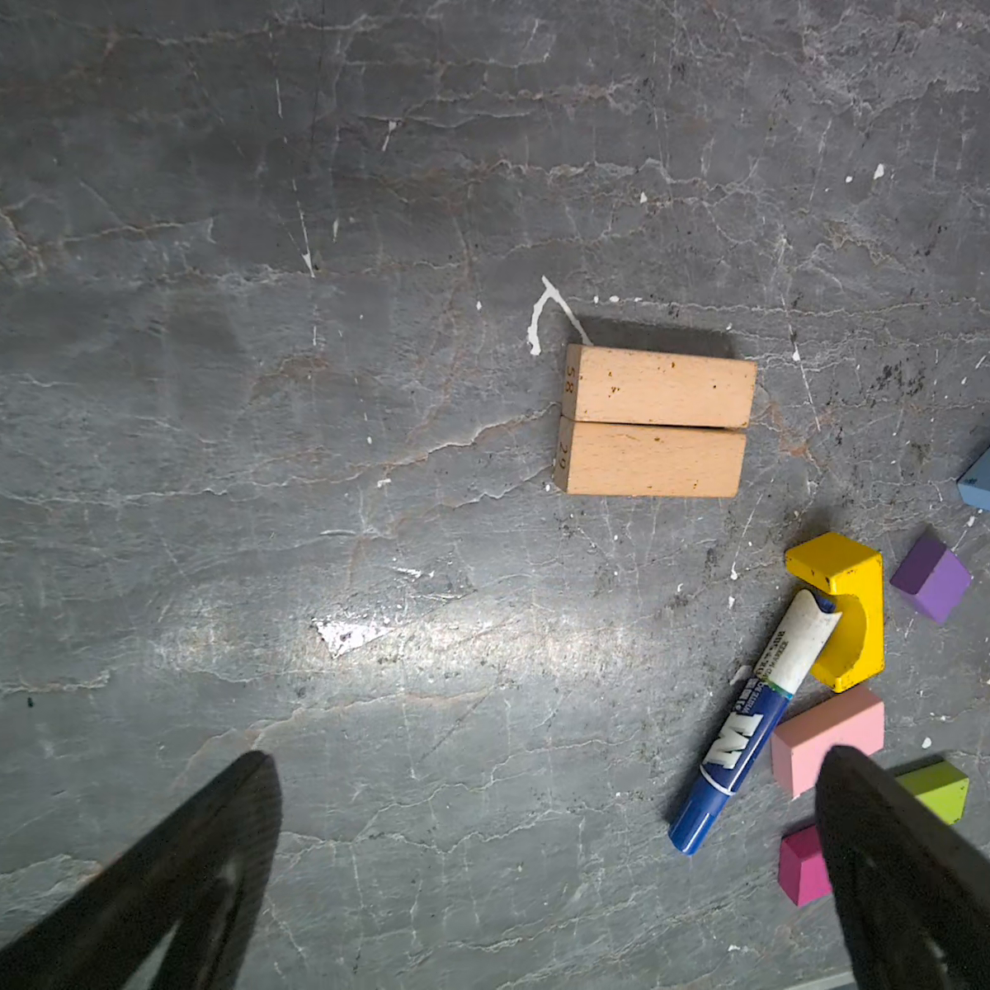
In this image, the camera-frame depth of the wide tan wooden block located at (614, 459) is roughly 20.2 cm.
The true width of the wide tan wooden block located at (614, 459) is 2.5 cm.
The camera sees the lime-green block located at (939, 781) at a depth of 32.5 cm.
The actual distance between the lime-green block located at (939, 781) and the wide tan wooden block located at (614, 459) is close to 29.7 cm.
